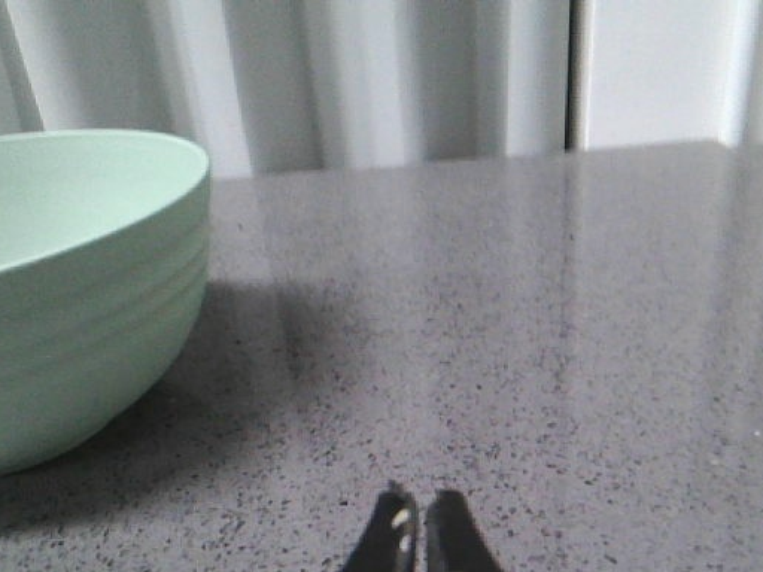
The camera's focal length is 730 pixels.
depth from camera for the bowl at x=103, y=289
A rough figure will do.
~23 cm.

From the wrist cam's point of view, where is the bowl relative to the gripper's aim, horizontally and vertically? A rough figure will do.
10 cm left, then 1 cm up.

